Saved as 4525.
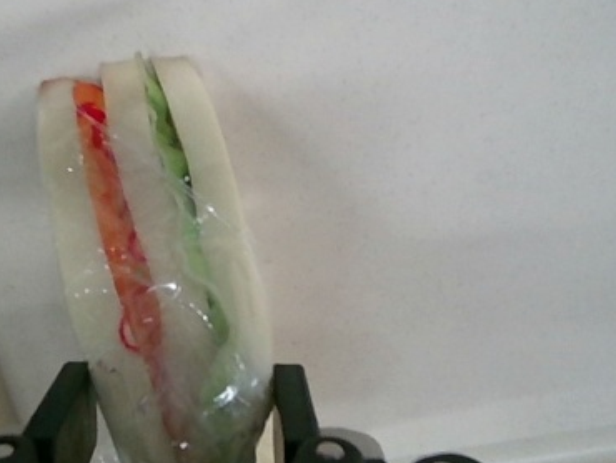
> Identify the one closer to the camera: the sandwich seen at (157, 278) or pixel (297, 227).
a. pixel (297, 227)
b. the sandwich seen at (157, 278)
b
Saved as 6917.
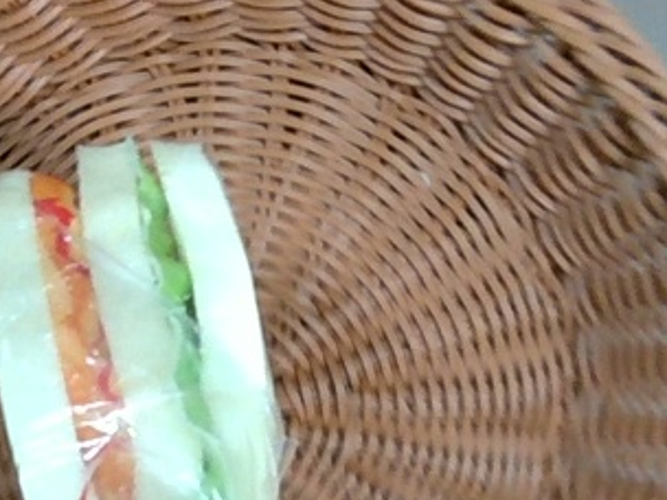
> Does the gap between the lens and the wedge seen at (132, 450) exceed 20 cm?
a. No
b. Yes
a
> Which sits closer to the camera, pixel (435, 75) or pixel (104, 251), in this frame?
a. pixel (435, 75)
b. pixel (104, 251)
b
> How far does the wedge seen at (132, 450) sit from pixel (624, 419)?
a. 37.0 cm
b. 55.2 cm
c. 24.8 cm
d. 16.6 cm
d
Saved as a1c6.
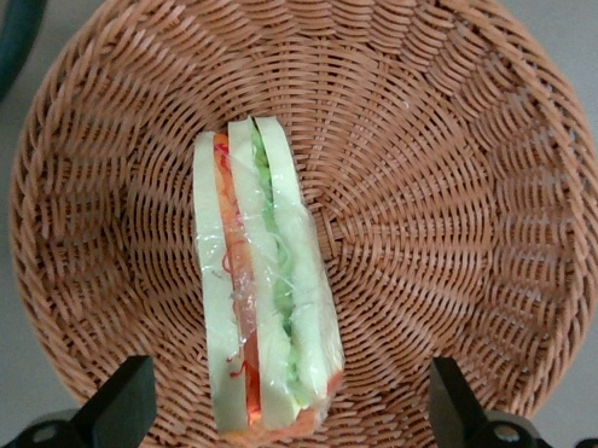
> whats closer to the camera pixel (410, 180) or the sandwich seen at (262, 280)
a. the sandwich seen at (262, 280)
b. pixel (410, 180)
a
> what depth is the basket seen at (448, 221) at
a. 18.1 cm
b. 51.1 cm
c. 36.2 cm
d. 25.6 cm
d
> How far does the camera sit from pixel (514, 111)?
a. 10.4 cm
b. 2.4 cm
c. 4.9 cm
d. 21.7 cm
d
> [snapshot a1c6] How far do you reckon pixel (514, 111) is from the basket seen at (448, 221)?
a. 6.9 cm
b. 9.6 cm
a
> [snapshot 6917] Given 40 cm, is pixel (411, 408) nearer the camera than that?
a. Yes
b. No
a
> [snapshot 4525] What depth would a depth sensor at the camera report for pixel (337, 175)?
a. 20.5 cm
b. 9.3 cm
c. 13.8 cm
a
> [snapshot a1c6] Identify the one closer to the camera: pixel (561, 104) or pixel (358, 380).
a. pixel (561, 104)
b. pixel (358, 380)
a
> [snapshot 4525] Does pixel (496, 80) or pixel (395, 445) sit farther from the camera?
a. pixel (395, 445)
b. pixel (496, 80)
a
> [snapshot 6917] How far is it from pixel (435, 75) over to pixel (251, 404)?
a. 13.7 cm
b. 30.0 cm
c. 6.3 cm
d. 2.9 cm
a
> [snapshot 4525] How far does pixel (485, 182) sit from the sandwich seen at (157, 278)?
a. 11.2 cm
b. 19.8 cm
a
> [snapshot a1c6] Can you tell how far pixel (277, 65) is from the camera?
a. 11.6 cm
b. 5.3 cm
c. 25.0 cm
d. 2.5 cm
c
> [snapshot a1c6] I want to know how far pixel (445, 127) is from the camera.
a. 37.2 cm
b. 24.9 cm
b
